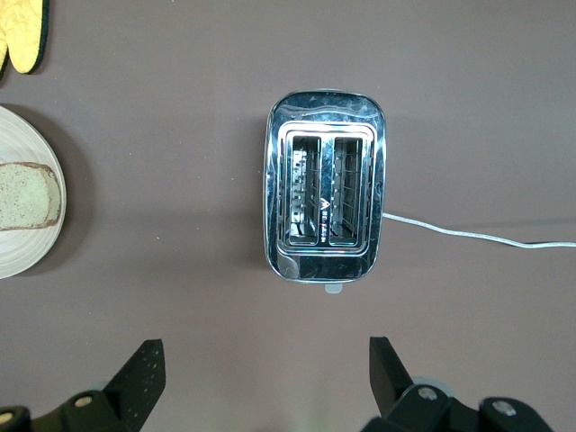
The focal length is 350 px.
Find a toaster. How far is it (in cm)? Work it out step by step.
Location: (324, 188)
Opposite edges: (319, 282), (327, 90)
Size in pixels = sqrt((327 - 319)^2 + (282 - 90)^2) = 192 px
Physical size ≈ 24.6 cm
Depth = focal length * physical size / size in pixels = 350 * 24.6 / 192 = 44.8 cm
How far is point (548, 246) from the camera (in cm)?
65.3
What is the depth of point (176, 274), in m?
0.642
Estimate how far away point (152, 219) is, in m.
0.626
